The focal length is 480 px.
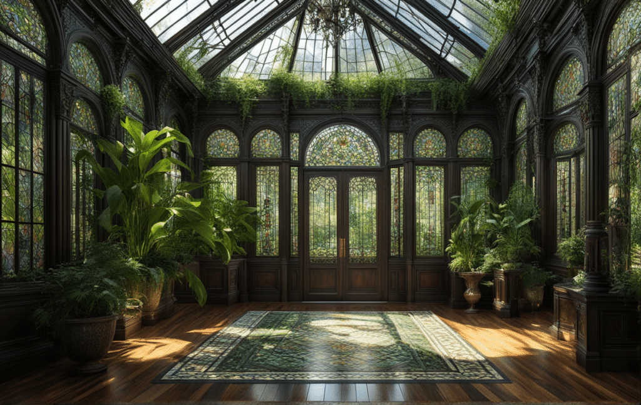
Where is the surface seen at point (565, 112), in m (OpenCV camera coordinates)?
(3.30, -1.21, 6.43)

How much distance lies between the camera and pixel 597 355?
14.0 ft

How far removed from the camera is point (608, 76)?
516cm

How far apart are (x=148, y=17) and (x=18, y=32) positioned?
246 centimetres

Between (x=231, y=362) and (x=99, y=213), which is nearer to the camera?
(x=231, y=362)

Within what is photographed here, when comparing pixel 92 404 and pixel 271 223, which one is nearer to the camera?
pixel 92 404

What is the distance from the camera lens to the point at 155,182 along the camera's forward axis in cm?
565

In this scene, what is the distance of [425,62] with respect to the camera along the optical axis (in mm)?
9258

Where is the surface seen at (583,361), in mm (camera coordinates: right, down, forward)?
(2434, 1474, 4422)

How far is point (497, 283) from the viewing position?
723 centimetres

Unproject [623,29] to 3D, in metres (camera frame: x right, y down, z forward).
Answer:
(3.10, -1.78, 4.89)

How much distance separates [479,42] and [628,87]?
3523mm

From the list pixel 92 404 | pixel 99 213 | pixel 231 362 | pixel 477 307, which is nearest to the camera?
pixel 92 404

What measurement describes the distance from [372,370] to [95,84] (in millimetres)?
4703

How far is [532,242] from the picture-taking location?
22.4ft

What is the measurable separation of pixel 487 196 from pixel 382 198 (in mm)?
2075

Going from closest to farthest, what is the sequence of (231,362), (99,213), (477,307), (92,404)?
1. (92,404)
2. (231,362)
3. (99,213)
4. (477,307)

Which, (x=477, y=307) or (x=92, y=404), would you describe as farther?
(x=477, y=307)

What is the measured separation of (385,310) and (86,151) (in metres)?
5.23

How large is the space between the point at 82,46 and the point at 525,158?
6538 millimetres

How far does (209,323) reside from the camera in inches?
263

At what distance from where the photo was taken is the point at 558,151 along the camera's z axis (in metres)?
6.70

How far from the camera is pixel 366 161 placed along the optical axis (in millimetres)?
9383
